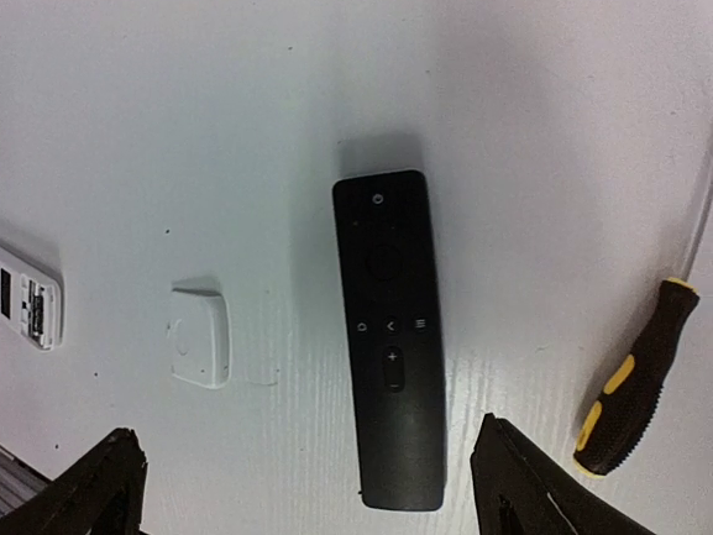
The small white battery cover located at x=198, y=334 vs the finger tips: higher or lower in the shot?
higher

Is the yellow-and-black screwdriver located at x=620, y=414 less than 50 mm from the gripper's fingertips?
no

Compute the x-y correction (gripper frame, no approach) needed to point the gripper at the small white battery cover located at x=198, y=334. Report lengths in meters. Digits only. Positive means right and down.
[-0.05, 0.05]

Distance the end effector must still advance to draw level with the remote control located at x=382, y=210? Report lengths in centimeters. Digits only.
9

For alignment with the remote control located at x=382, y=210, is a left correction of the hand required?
no

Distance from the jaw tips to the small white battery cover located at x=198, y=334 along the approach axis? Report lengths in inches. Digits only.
4

